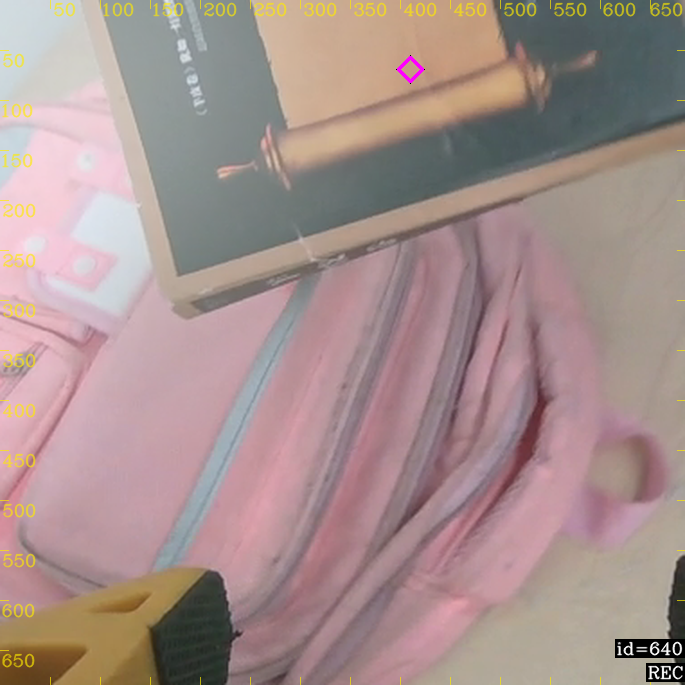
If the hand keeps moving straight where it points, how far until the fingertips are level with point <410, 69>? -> 101 mm
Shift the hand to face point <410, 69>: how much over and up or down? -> left: 10 mm / up: 56 mm
